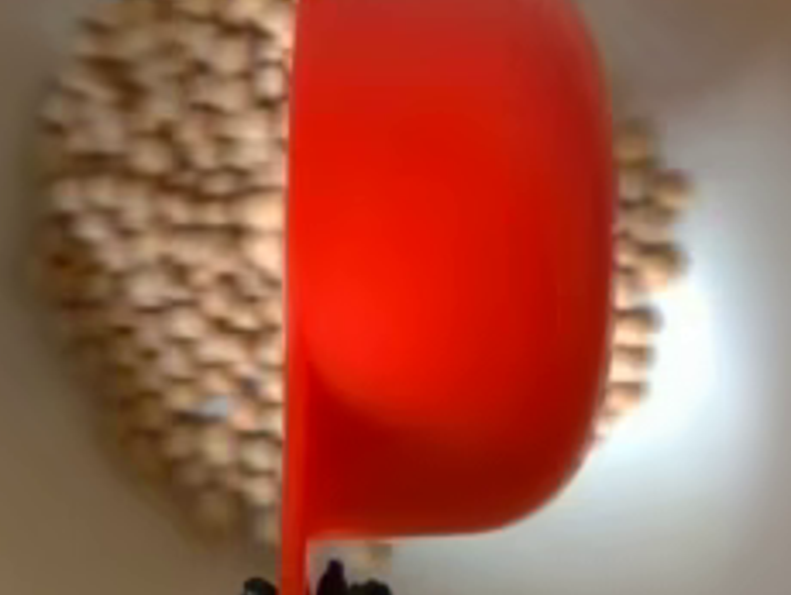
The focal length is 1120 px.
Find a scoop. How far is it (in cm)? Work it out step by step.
Pixel: (445, 256)
Opposite edges: (288, 306), (607, 313)
Size in the image = √((607 - 288)² + (313 - 306)²) = 319 px
Actual size ≈ 2.8 cm
Depth = focal length × actual size / size in the image = 1120 × 2.8 / 319 = 9.8 cm
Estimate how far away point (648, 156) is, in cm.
18.3
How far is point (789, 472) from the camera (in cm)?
15.9
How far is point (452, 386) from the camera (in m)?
0.092
